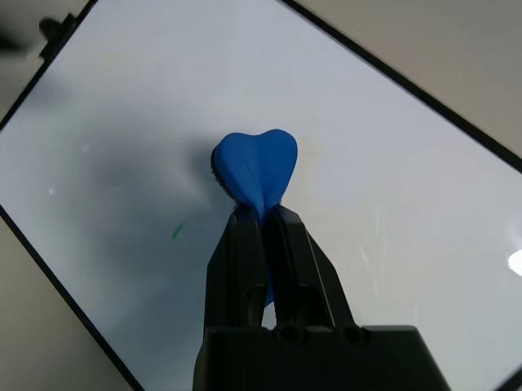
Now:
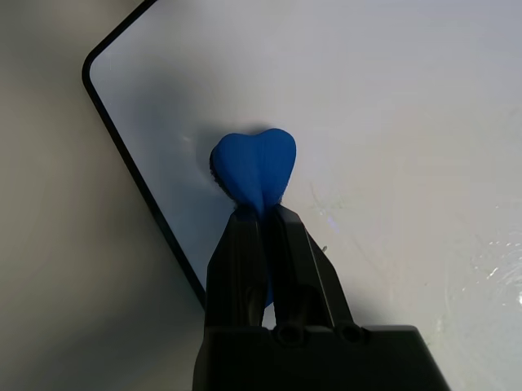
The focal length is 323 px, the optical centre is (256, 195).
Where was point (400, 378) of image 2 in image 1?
on the gripper
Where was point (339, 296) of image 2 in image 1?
on the gripper
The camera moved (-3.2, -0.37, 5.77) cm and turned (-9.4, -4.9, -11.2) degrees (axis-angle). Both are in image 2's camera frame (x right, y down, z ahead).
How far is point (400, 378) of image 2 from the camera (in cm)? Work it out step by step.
Same point in image 1: it moves with the camera, so can't triangulate
Depth by eye ≈ 6.2 cm
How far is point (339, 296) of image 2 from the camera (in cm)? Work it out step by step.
Same point in image 1: it moves with the camera, so can't triangulate
Depth by eye ≈ 8.4 cm
